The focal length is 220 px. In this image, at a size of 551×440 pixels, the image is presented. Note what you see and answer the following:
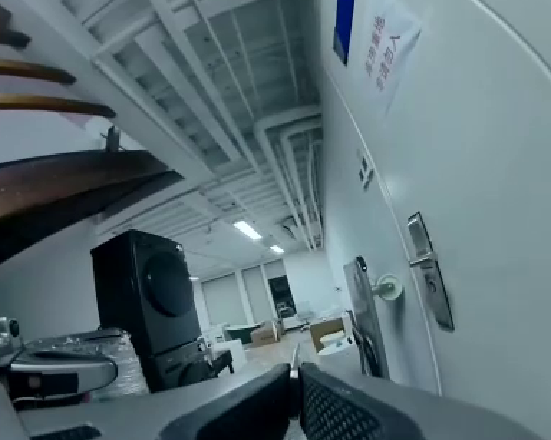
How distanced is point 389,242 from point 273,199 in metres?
2.63

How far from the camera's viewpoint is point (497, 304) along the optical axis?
265 mm

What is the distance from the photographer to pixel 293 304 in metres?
4.53

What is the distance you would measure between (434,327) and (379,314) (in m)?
0.84

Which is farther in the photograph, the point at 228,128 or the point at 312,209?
the point at 312,209

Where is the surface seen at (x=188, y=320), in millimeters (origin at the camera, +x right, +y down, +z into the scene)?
(-678, 739, 1495)

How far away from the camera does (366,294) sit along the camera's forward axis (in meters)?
0.83

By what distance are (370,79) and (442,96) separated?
313 millimetres

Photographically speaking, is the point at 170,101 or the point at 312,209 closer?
the point at 170,101

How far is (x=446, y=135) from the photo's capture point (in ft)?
1.13

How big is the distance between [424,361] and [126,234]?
180.8 cm

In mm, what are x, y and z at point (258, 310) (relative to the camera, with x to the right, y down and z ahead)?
(-403, 2027, 4626)

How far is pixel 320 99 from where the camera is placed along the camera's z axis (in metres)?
1.43

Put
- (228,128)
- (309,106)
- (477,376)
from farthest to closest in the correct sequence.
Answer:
1. (228,128)
2. (309,106)
3. (477,376)

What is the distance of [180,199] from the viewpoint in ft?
8.06

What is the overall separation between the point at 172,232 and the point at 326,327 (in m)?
3.00

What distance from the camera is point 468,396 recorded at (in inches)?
12.87

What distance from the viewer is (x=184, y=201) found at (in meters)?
2.55

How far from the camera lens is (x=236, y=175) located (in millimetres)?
2294

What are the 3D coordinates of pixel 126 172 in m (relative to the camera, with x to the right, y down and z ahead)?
(-0.967, -0.334, 1.313)

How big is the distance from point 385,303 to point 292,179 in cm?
172.5

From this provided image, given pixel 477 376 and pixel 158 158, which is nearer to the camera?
pixel 477 376

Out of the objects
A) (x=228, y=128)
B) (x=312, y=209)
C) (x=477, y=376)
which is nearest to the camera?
(x=477, y=376)
